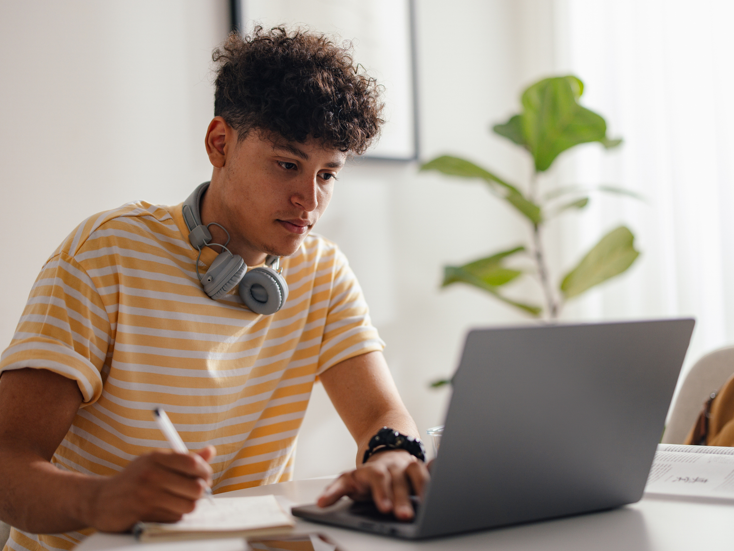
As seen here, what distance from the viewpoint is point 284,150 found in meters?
1.18

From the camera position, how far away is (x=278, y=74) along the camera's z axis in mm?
1209

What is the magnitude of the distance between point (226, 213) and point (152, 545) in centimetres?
68

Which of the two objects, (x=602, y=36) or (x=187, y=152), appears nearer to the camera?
(x=187, y=152)

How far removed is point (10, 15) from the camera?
1590 millimetres

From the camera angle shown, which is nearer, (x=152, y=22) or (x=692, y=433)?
(x=692, y=433)

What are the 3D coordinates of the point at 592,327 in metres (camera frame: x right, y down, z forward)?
(0.21, 0.05, 0.67)

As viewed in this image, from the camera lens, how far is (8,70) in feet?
5.19

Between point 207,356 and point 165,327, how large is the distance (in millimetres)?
85

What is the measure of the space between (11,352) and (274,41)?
0.68m

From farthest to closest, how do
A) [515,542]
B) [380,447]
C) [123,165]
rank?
[123,165] > [380,447] > [515,542]

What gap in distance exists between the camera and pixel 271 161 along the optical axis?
1198 mm

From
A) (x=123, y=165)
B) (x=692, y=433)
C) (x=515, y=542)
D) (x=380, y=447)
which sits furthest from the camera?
(x=123, y=165)

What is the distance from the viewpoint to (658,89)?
7.90 feet

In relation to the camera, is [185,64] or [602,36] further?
[602,36]

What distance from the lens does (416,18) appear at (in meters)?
2.40

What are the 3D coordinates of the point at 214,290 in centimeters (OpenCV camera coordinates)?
(-25, 2, 119)

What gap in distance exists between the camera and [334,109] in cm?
120

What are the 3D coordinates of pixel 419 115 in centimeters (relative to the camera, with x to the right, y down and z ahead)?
(17, -53, 239)

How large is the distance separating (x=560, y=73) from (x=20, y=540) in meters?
2.35

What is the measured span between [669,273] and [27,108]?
1965 millimetres

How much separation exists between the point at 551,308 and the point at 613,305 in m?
0.33

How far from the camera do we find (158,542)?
688 millimetres
